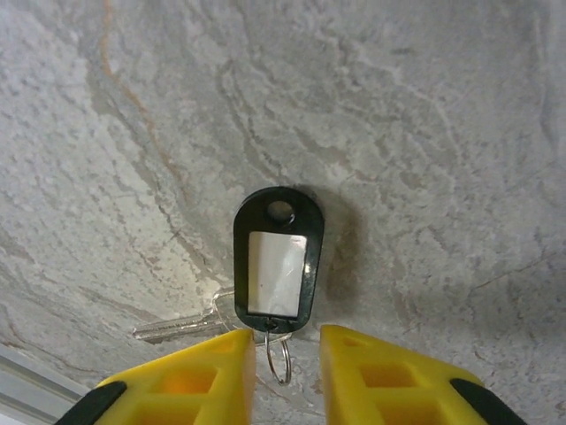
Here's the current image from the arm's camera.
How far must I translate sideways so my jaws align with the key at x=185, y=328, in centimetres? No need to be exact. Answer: 3 cm to the left
